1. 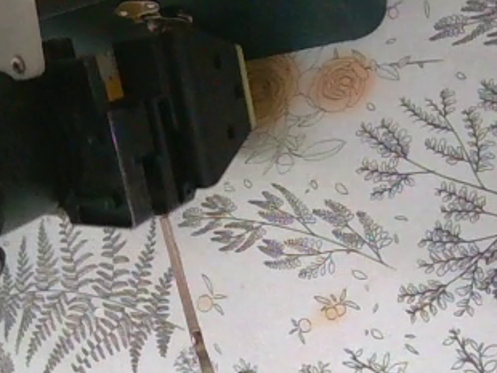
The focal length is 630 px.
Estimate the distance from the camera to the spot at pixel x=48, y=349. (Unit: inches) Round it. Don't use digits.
Thirteen inches

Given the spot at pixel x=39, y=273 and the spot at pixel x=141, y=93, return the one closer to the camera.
The spot at pixel x=141, y=93

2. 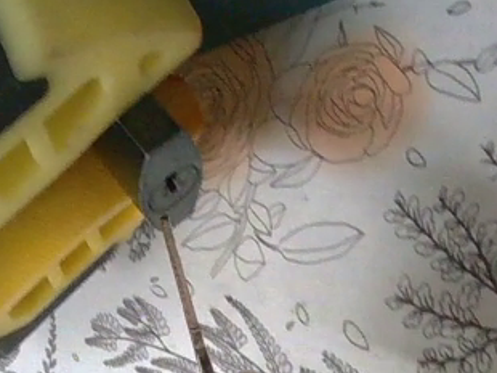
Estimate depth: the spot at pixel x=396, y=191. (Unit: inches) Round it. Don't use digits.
Five inches

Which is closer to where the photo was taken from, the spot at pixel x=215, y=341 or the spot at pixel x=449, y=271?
The spot at pixel x=449, y=271

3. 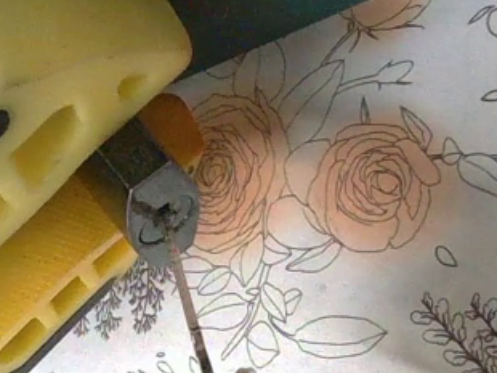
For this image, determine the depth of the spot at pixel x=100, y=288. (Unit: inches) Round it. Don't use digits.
Five inches

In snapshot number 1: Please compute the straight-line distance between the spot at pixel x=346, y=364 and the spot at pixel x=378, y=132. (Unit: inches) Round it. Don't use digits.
Four inches

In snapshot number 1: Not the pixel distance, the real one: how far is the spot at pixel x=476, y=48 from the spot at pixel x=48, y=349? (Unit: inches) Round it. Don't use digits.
Ten inches

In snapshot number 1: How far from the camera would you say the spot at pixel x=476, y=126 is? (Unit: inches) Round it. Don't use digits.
Nine inches

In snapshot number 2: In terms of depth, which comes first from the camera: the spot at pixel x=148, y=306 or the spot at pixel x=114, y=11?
The spot at pixel x=114, y=11

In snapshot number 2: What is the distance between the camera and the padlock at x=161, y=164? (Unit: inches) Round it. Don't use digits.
Four inches

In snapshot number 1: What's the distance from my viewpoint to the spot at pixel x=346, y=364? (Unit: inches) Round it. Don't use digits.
Ten inches

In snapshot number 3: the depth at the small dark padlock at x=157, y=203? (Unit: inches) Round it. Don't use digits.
Four inches

